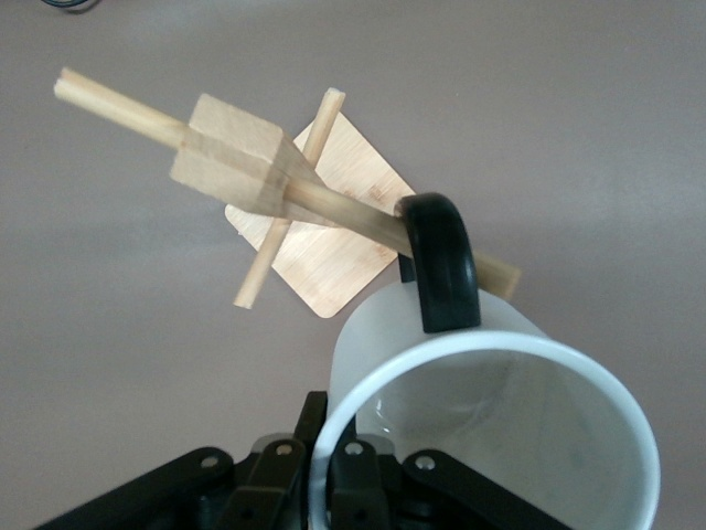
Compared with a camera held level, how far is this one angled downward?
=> 86 degrees
